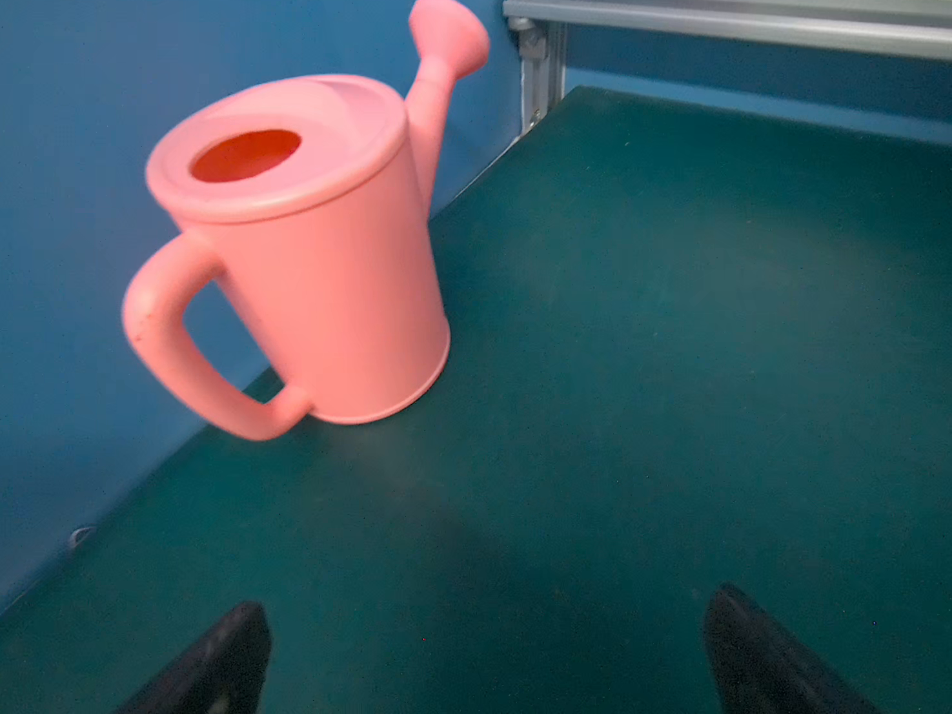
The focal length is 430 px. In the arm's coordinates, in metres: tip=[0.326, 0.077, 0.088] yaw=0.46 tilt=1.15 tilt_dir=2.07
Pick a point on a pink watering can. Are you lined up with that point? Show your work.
Pink watering can: pixel (292, 177)
Spot straight below the gripper: (491, 670)
Error right in the image ≈ -0.055 m
Error up in the image ≈ 0.110 m
Image right, in the arm's axes = (cos(yaw), sin(yaw)) = (cos(0.46), sin(0.46)) = (0.896, 0.444)
Image up, in the arm's axes = (-sin(yaw), cos(yaw)) = (-0.444, 0.896)
Move = error right × image right + error up × image up = -0.055 × (0.896, 0.444) + 0.110 × (-0.444, 0.896) = (-0.098, 0.074) m
Goal = tip + move = (0.326, 0.077) + (-0.098, 0.074) = (0.228, 0.151) m
Length of the move = √((-0.098)² + 0.074²) = 0.123 m
Lined up (within 0.02 m)? 0.123 ≥ 0.02, so no
